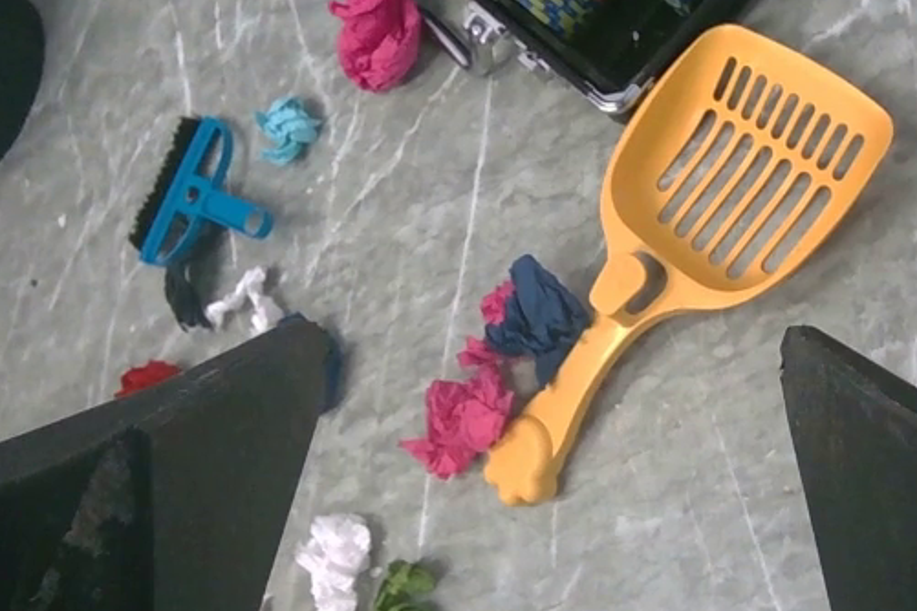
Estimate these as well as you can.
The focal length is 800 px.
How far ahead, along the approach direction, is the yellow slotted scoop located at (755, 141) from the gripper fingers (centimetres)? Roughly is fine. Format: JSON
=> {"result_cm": 19}
